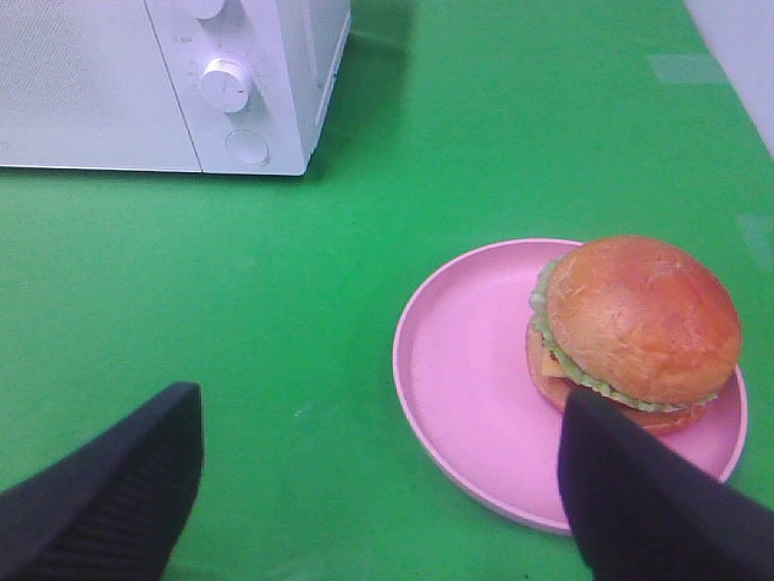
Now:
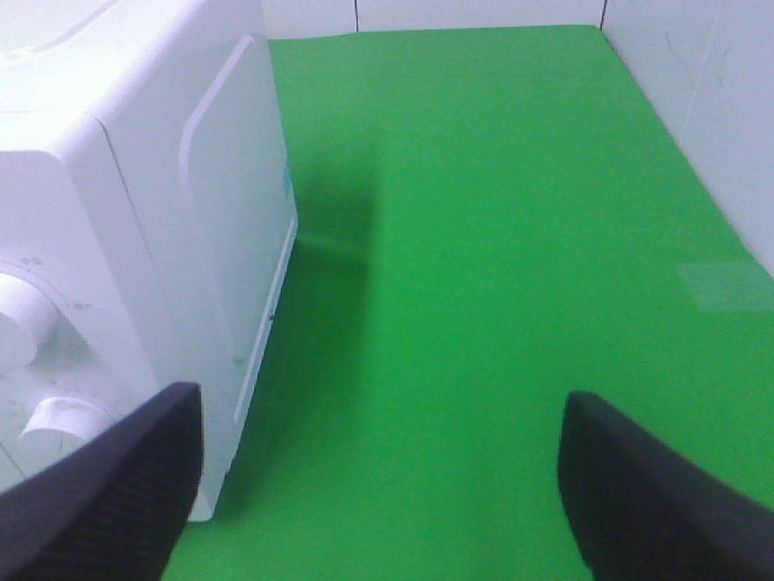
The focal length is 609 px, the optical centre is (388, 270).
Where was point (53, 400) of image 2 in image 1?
[218, 60]
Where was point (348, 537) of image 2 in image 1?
[391, 196]
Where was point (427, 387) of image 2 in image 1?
[448, 123]
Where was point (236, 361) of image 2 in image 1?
[316, 83]
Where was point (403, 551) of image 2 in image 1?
[427, 203]
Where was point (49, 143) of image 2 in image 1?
out of view
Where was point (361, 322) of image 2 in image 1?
[401, 85]
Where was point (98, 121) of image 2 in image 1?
out of view
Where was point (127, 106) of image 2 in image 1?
out of view
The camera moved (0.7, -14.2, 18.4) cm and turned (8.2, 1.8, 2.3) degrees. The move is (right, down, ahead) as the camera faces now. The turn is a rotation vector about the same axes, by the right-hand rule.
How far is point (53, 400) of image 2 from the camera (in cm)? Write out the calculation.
Match in image 1: (218, 60)
Lens distortion: small
Corrected for the turn = (218, 60) rotated by (-8.2, -1.8, -2.3) degrees = (198, 159)
Disparity in y = 159 - 400 = -241 px
Pixels from centre = 159 - 270 = -111 px
Depth = (focal length * move down - pixels from centre * move ahead) / disparity = (609 * (-14.2) - (-111) * 18.4) / (-241) = (-8647.8 - (-2042.4)) / (-241) = -6605.4 / (-241) = 27.4 cm
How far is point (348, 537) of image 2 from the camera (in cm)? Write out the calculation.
Match in image 1: (391, 196)
Lens distortion: small
Corrected for the turn = (391, 196) rotated by (-8.2, -1.8, -2.3) degrees = (371, 284)
Disparity in y = 284 - 537 = -253 px
Pixels from centre = 284 - 270 = 14 px
Depth = (focal length * move down - pixels from centre * move ahead) / disparity = (609 * (-14.2) - 14 * 18.4) / (-253) = (-8647.8 - 257.6) / (-253) = -8905.4 / (-253) = 35.2 cm
